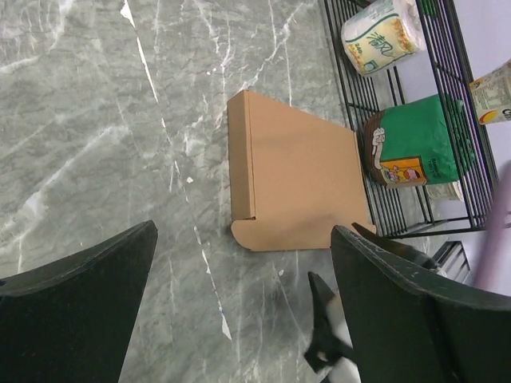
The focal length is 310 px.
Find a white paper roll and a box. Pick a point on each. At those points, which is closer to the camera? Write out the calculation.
White paper roll: at (382, 35), depth ≈ 45.4 cm
Box: at (297, 183), depth ≈ 33.7 cm
Compare the depths: 33.7 < 45.4
Closer: box
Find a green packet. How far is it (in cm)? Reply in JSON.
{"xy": [407, 148], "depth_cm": 42.5}
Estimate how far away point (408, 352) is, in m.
0.074
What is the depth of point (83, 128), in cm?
23.7
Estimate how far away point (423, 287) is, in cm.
7.6
